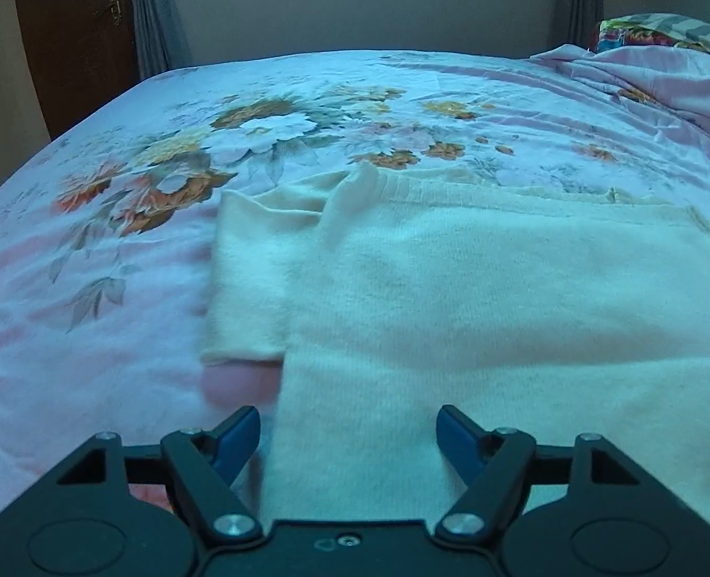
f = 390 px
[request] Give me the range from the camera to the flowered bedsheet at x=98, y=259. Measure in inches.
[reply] ~10.7 inches
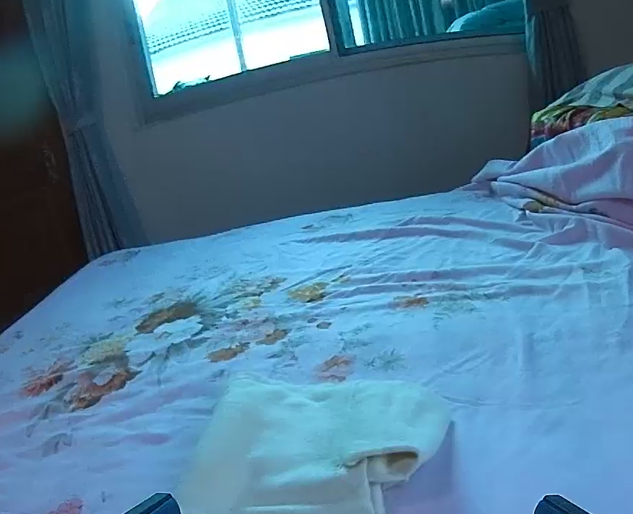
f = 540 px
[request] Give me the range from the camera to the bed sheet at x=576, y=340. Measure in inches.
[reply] ~22.1 inches
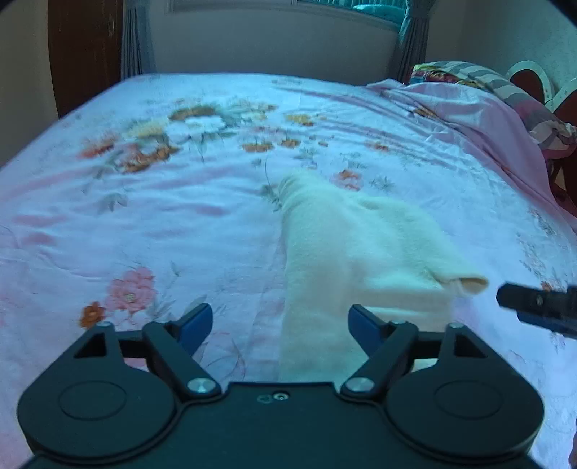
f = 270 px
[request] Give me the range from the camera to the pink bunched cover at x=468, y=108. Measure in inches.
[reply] ~24.2 inches
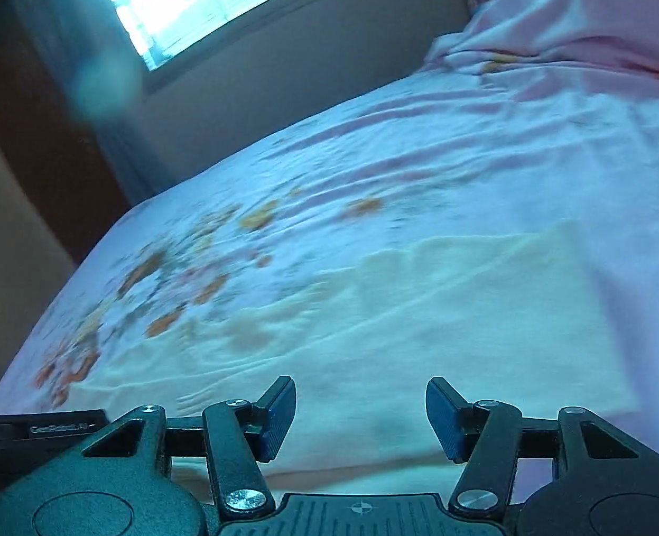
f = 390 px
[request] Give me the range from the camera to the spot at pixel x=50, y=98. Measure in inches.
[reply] ~66.9 inches
